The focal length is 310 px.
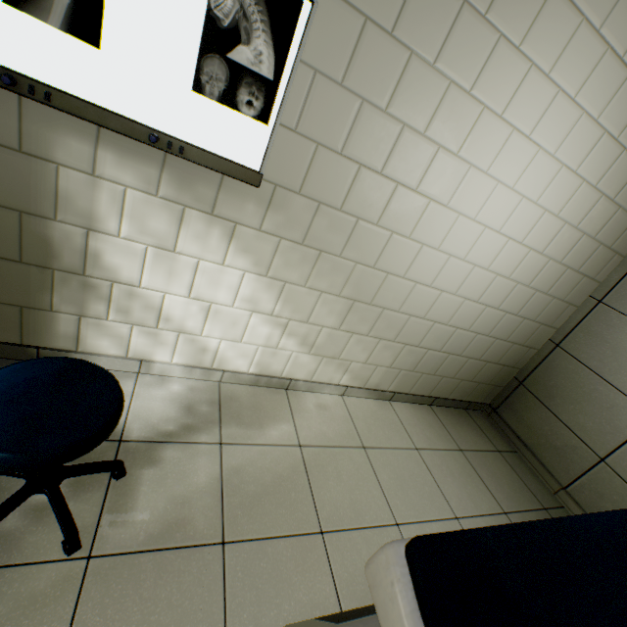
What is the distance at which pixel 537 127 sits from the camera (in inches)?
69.1

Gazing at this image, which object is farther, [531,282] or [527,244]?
[531,282]

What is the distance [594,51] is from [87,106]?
2.38m

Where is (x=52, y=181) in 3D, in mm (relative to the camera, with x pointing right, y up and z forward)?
(-1108, 559, 1330)

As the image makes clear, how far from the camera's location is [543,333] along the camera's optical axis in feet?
9.44

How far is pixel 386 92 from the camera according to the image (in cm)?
147

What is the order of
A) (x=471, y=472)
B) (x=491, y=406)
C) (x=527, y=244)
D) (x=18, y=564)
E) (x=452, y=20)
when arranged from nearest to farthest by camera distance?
1. (x=18, y=564)
2. (x=452, y=20)
3. (x=527, y=244)
4. (x=471, y=472)
5. (x=491, y=406)

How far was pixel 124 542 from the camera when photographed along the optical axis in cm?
125

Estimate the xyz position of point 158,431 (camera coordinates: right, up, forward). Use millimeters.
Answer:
(-839, -638, 1693)

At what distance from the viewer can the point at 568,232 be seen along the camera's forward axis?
2.26 meters

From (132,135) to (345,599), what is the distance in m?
2.15

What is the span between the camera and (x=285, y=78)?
4.13 ft

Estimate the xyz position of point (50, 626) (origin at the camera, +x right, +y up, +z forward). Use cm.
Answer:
(-84, -100, 101)

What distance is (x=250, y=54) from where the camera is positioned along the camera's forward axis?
1.19 metres

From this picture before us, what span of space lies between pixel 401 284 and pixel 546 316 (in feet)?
5.21

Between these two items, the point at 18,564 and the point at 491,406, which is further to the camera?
the point at 491,406

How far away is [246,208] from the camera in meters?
1.59

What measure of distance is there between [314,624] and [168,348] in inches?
59.9

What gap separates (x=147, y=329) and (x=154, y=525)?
3.25 feet

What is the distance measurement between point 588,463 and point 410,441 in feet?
4.73

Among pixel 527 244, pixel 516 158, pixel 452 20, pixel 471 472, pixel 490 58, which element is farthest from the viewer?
pixel 471 472

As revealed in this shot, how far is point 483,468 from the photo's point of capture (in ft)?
8.38

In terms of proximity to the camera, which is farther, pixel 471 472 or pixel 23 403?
pixel 471 472
